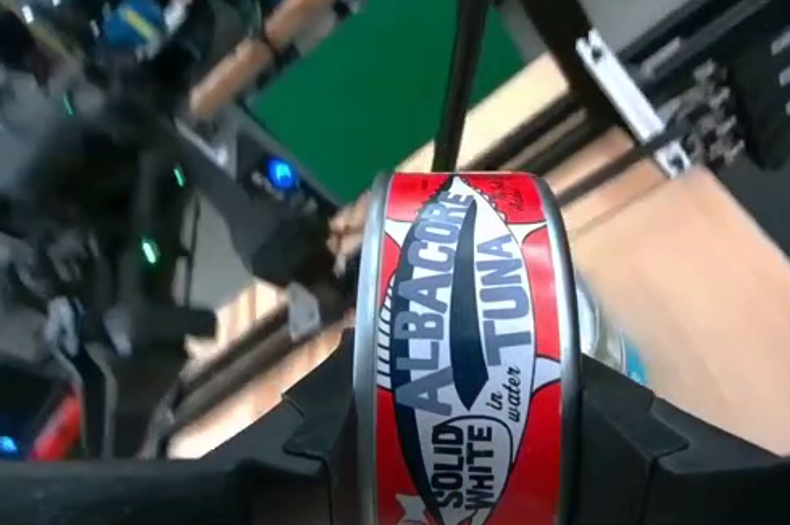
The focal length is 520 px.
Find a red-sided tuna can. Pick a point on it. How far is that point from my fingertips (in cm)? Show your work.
Where the fingertips would meet: at (448, 358), depth ≈ 11.0 cm
Red-sided tuna can: at (468, 374), depth ≈ 7.7 cm
Ahead = object depth - fingertip depth = 7.7 - 11.0 = -3.3 cm
Right of the fingertips ≈ 0.0 cm
Down from the fingertips ≈ -0.3 cm
Straight-line distance = sqrt(ahead^2 + right^2 + down^2) = sqrt((-3.3)^2 + 0.0^2 + (-0.3)^2) = 3.3 cm
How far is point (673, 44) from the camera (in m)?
0.489
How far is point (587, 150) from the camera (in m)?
0.531
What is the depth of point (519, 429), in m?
0.077
